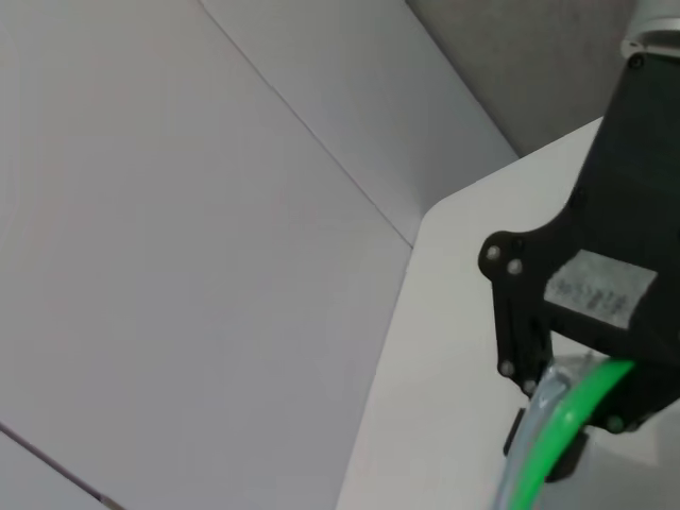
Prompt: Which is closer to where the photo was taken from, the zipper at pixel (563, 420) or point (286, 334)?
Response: zipper at pixel (563, 420)

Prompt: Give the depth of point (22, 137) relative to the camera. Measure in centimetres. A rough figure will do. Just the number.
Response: 41

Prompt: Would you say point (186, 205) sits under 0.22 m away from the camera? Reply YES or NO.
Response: NO

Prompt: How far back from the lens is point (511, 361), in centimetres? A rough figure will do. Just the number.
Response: 20

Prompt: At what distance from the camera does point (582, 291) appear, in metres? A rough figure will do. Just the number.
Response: 0.19

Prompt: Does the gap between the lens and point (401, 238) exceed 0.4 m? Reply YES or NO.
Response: YES

